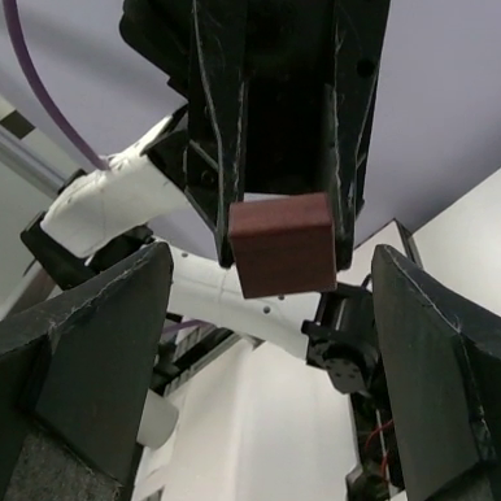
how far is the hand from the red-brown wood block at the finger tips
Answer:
around 0.6cm
